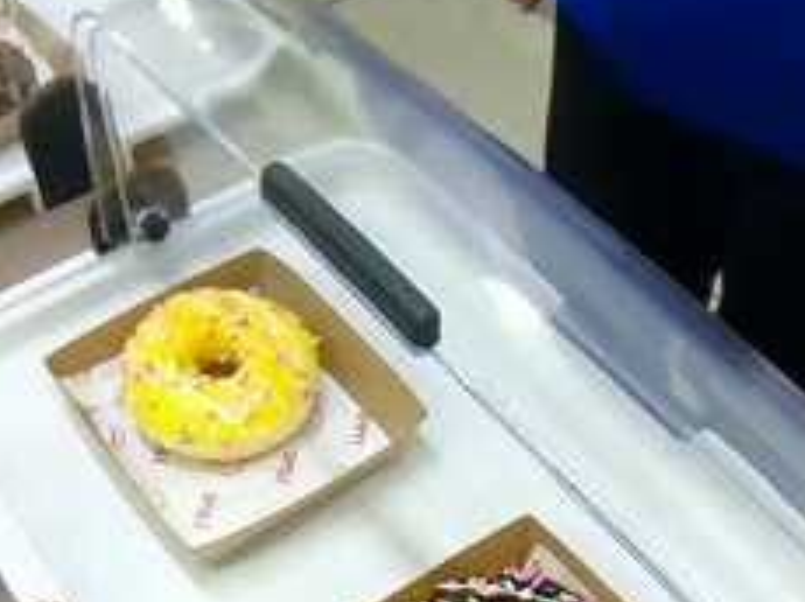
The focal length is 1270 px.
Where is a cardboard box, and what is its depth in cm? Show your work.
Location: (358, 372)
Edge pixels: (117, 473), (347, 325)
Size in the image = √((347 − 117)² + (473 − 325)²) = 274 px
True size ≈ 13.1 cm
Depth = focal length × true size ÷ size in the image = 1270 × 13.1 ÷ 274 = 60.7 cm
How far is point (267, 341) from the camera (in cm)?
60.1
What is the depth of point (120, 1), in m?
0.549
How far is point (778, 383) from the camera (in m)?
0.417
